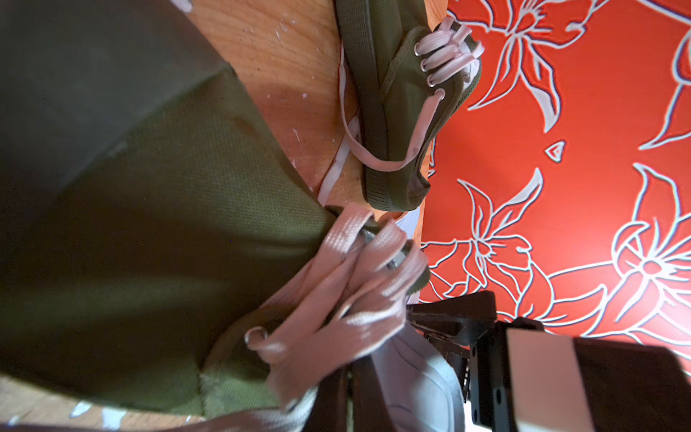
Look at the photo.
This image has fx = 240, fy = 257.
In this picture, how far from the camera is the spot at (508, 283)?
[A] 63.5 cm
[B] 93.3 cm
[A] 63.5 cm
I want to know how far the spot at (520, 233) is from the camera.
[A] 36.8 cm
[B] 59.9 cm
[B] 59.9 cm
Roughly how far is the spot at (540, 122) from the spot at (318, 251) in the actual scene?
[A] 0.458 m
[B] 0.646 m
[B] 0.646 m
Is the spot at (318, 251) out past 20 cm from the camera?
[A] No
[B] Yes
[A] No
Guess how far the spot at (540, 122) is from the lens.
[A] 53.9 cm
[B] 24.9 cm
[A] 53.9 cm
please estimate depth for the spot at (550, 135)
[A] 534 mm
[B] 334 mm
[A] 534 mm
